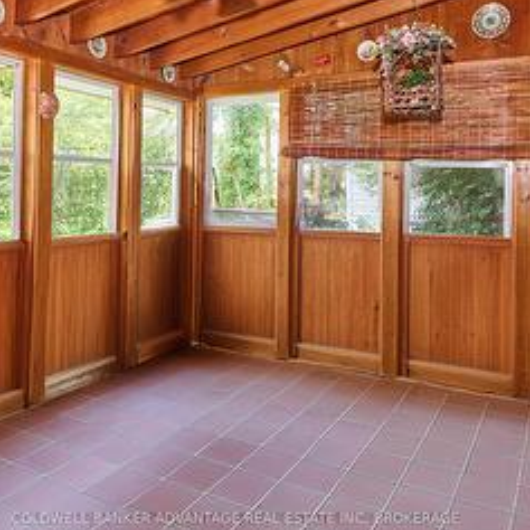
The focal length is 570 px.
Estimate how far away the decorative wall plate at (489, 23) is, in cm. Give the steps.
Edges: (471, 20), (511, 20)
Physical span ≈ 26.6 cm
Apparent span = 511 − 471 = 40 px
Depth = focal length × physical span / apparent span = 570 × 26.6 / 40 = 379.1 cm
